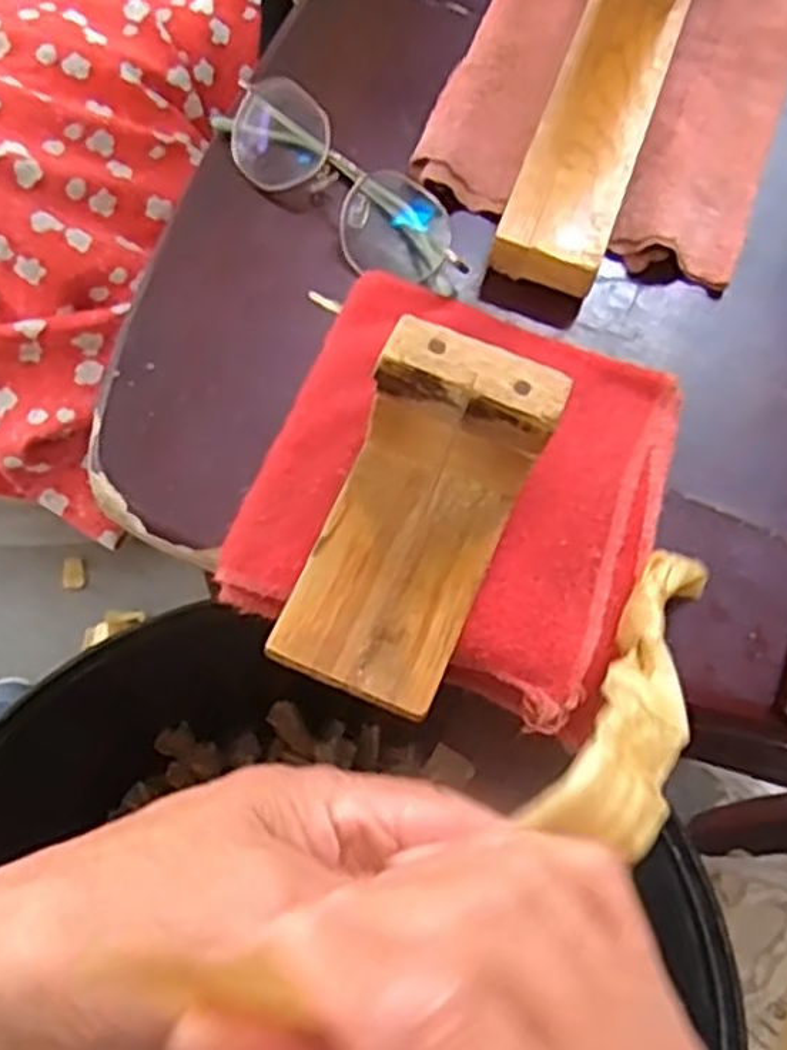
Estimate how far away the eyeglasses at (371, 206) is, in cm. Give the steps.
Edges: (237, 106), (456, 291)
Real size ≈ 12.5 cm
Size in pixels = √((456 - 237)² + (291 - 106)²) = 287 px
Focal length ≈ 960 px
Distance from the camera = focal length × real size / size in pixels = 960 × 12.5 / 287 = 41.8 cm
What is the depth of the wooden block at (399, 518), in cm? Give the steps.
Edges: (487, 343), (340, 690)
Real size ≈ 12.6 cm
Size in pixels = √((487 - 340)² + (690 - 343)²) = 377 px
Distance from the camera = focal length × real size / size in pixels = 960 × 12.6 / 377 = 32.1 cm
